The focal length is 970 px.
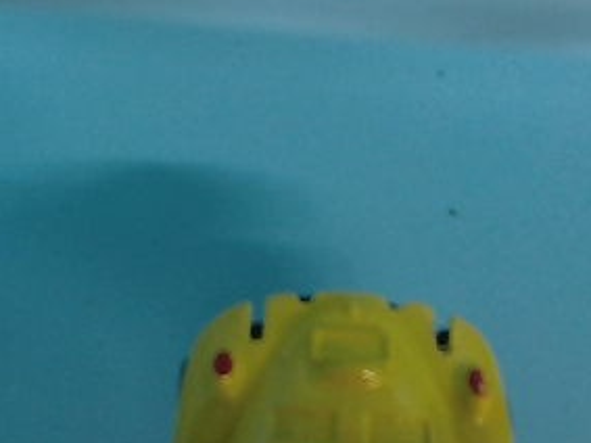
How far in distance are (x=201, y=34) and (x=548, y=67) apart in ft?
0.190

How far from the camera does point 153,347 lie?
17.9 centimetres

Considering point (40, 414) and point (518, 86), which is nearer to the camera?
point (518, 86)

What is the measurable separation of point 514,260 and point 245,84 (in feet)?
0.186

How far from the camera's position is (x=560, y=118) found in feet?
0.540

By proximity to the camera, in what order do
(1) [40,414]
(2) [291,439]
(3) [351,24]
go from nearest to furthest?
(2) [291,439], (3) [351,24], (1) [40,414]

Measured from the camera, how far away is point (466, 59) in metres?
0.161

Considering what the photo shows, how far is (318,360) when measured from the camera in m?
0.126

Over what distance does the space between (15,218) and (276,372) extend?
67 mm

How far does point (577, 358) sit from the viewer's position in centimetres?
18.1

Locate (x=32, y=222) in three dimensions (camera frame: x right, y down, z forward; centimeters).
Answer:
(-4.7, 0.0, 17.1)

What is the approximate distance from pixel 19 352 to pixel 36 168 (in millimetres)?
36

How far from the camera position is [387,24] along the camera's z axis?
158 mm

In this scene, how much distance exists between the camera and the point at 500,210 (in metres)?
0.171

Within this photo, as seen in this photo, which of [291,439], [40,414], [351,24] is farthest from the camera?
[40,414]

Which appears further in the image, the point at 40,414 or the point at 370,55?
the point at 40,414

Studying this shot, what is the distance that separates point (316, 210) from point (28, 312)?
0.056 meters

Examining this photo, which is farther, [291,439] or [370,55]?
[370,55]

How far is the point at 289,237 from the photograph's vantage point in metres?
0.172

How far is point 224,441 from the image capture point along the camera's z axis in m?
0.127

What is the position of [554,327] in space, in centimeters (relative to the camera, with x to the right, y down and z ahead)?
(4.6, 1.9, 17.9)

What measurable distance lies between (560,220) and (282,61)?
5.6 centimetres

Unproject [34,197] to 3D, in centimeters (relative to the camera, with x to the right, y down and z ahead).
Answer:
(-4.6, -0.4, 16.9)
